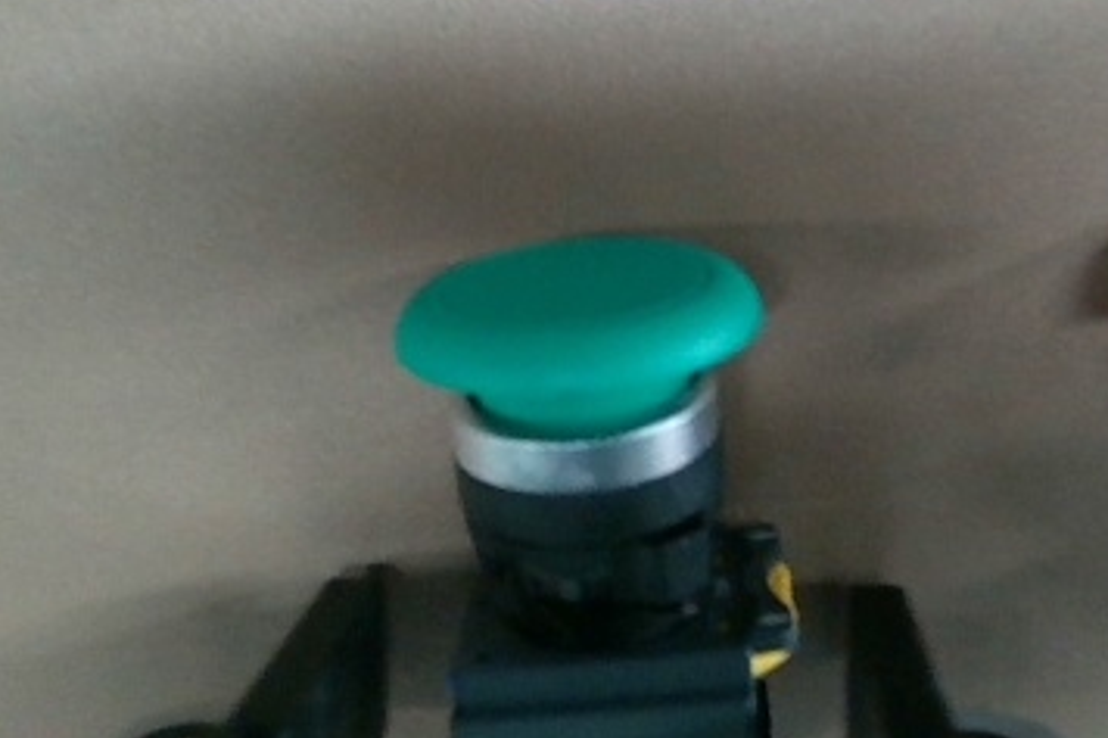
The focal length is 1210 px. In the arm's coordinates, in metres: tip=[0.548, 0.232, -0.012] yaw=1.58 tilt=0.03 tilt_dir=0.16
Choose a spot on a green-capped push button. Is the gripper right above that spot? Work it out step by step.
Green-capped push button: at (574, 334)
Going straight down, the gripper lands at: (622, 645)
Gap right in the picture ≈ -0.003 m
Gap up in the picture ≈ 0.051 m
Picture right, in the arm's axes = (cos(yaw), sin(yaw)) = (cos(1.58), sin(1.58)) = (-0.009, 1.000)
Picture up, in the arm's axes = (-sin(yaw), cos(yaw)) = (-1.000, -0.009)
Move = gap right * picture right + gap up * picture up = -0.003 * (-0.009, 1.000) + 0.051 * (-1.000, -0.009) = (-0.051, -0.003) m
Goal = tip + move = (0.548, 0.232) + (-0.051, -0.003) = (0.497, 0.229) m
Distance to move = sqrt((-0.051)^2 + (-0.003)^2) = 0.051 m
Lined up (within 0.02 m)? 0.051 >= 0.02, so no
